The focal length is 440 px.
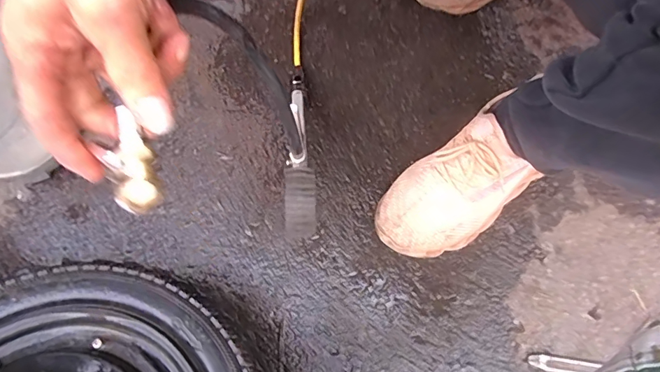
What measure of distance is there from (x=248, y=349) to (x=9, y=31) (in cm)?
28.5

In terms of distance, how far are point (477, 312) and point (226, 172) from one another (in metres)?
0.370

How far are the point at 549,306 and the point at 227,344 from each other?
0.406 metres

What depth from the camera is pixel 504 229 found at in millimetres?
575

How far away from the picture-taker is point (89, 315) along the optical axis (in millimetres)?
385

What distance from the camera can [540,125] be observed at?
14.50 inches

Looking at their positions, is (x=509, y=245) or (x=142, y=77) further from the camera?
(x=509, y=245)

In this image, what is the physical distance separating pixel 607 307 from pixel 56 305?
0.617 meters

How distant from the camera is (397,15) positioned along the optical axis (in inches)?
25.77

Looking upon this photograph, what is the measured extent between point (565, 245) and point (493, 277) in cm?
10.7

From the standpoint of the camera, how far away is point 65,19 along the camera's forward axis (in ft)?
0.696

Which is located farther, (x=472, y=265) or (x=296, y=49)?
(x=296, y=49)

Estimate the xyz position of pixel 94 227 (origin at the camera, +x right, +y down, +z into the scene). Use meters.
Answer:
(-0.301, 0.053, 0.558)

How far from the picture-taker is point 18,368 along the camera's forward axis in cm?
35.3

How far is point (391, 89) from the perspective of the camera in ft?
2.049

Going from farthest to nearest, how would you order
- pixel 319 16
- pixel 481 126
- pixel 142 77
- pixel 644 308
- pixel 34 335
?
pixel 319 16
pixel 644 308
pixel 481 126
pixel 34 335
pixel 142 77

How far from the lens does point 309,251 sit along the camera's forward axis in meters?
0.560

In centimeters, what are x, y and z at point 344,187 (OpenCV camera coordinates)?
(1.9, 0.1, 58.4)

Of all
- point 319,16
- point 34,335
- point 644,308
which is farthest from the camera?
point 319,16

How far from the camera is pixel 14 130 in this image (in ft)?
1.582

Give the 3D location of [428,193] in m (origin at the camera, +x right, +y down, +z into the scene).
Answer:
(0.118, 0.009, 0.522)

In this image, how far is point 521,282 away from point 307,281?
0.274 metres

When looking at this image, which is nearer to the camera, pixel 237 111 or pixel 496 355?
pixel 496 355
